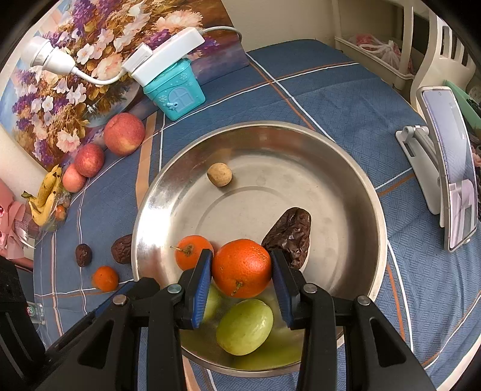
Suppose someone insists the small brown fruit near [219, 174] is not farther from the camera than the green fruit near [246, 325]. Are they wrong or right?
wrong
Pulled directly away from the camera, would the green fruit near [246, 325] lead the way ahead of the small brown fruit near [219, 174]?
no
A caption banner slides in from one edge of the photo. From which edge, top or bottom, must it come to cover the green fruit near [246, 325] before the small brown fruit near [219, 174]?
bottom
